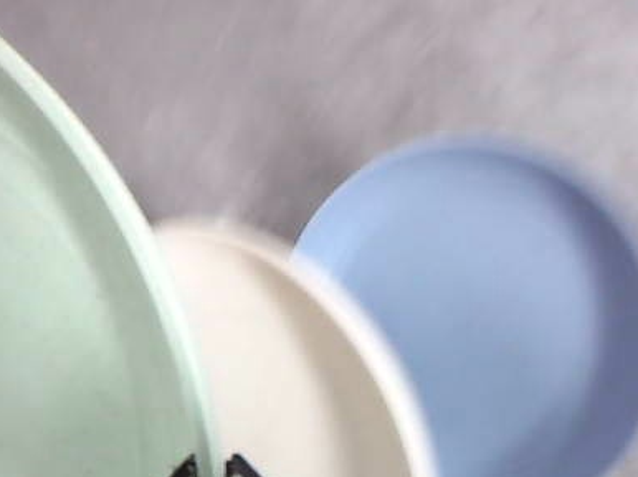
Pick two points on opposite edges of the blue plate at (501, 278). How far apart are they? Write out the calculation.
Physical size: about 12.5 cm
Edge pixels: (407, 366), (635, 238)
Size in the image = sqrt((635 - 407)^2 + (366 - 238)^2) = 261 px
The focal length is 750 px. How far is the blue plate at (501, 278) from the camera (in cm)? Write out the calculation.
Distance = focal length * physical size / size in the image = 750 * 12.5 / 261 = 35.9 cm
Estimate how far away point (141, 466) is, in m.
0.155
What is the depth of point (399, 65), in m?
0.575
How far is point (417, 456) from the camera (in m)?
0.245
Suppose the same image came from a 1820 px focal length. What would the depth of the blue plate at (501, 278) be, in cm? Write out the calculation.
Distance = focal length * physical size / size in the image = 1820 * 12.5 / 261 = 87.2 cm
